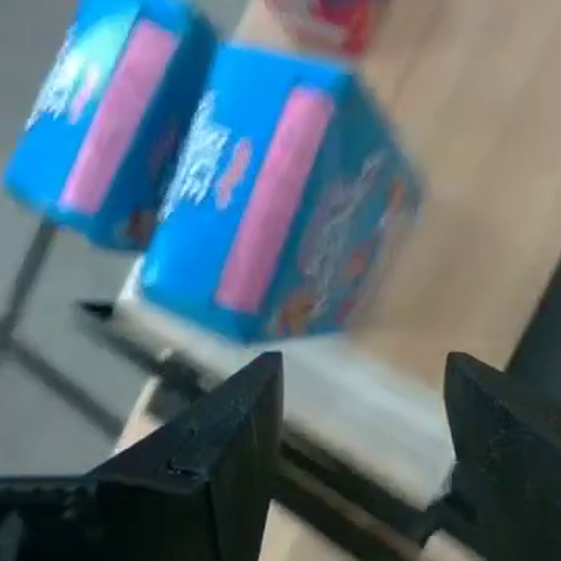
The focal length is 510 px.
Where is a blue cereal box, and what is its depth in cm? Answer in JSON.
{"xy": [295, 192], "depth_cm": 12.2}
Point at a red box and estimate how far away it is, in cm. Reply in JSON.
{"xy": [331, 30], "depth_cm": 22.2}
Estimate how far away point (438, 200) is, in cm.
23.0
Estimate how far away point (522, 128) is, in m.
0.220
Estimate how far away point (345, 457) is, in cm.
23.6
